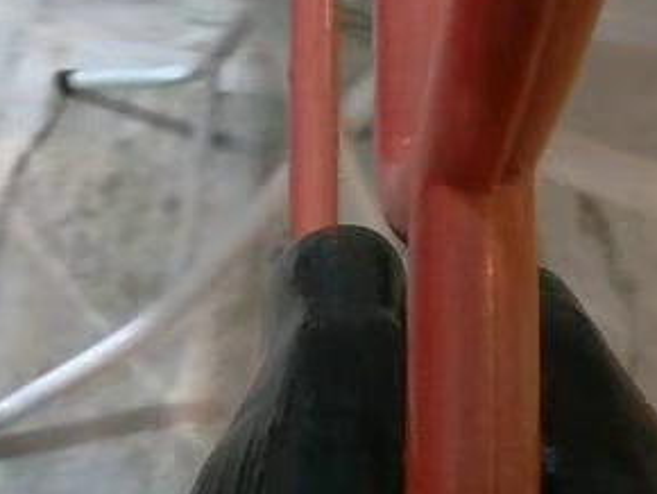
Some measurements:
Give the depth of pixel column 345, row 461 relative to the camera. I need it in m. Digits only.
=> 0.061
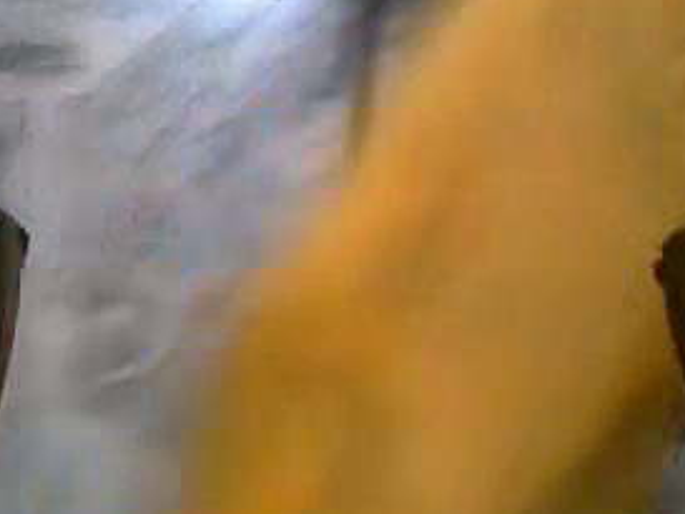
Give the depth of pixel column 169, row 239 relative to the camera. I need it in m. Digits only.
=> 1.080
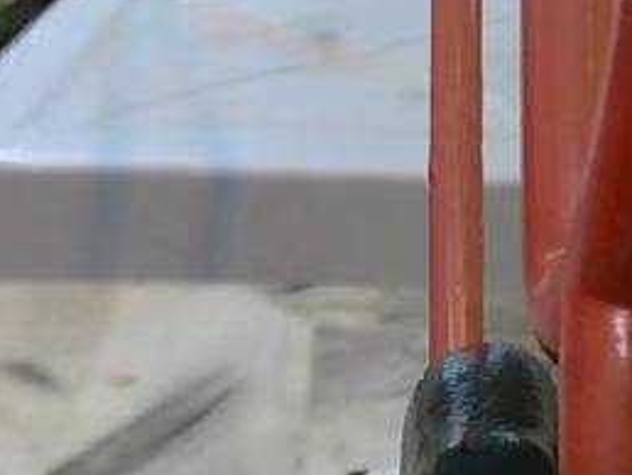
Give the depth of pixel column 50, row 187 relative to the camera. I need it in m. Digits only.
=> 0.327
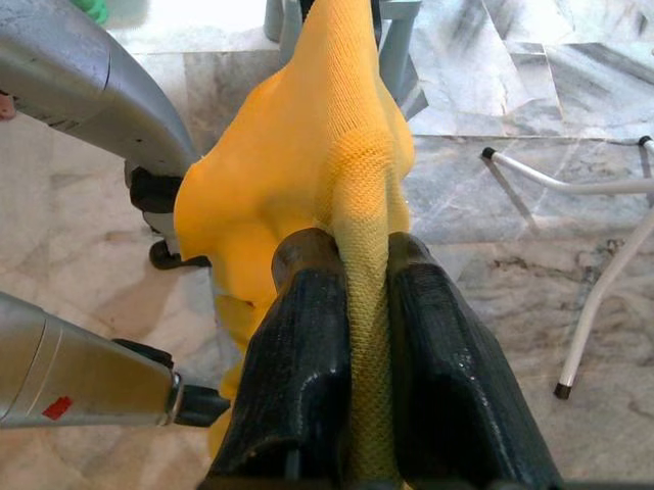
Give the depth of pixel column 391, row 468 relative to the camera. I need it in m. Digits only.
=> 0.061
